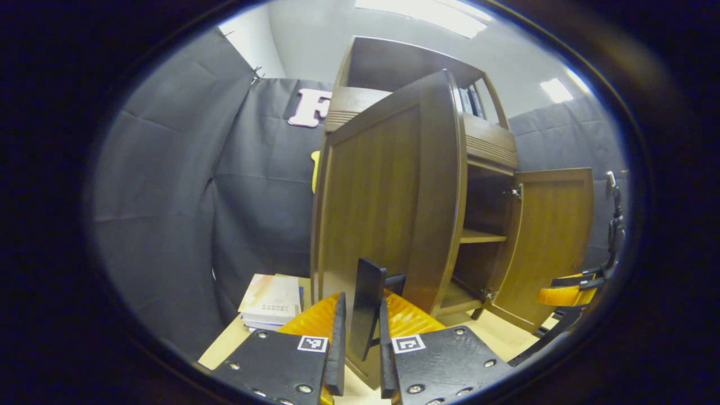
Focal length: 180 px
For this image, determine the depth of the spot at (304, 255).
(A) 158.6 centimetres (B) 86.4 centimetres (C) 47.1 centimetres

(B)

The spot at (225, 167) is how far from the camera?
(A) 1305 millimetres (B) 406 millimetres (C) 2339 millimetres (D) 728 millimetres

(D)

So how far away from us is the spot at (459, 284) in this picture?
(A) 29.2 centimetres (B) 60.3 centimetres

(B)

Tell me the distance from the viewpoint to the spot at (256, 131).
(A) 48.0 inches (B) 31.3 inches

(B)

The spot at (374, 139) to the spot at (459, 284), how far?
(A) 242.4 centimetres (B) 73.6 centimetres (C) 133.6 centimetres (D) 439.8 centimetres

(B)

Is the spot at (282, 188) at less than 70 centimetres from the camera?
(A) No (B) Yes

(A)

